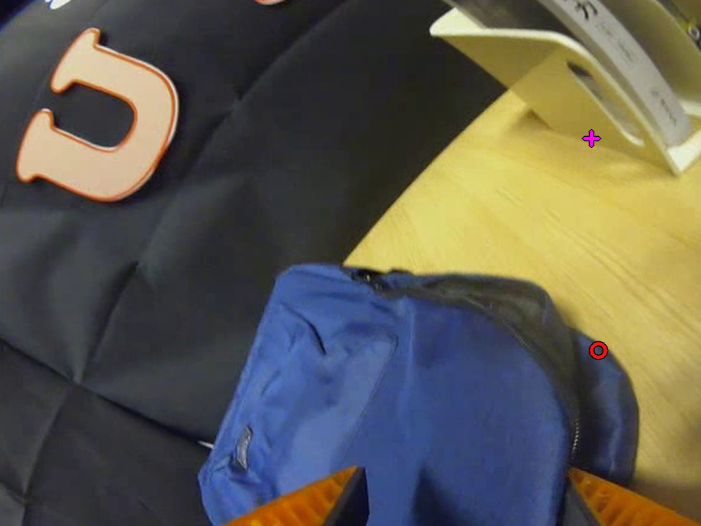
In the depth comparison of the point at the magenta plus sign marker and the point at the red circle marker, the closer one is the point at the red circle marker.
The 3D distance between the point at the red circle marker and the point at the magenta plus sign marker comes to twenty-four centimetres.
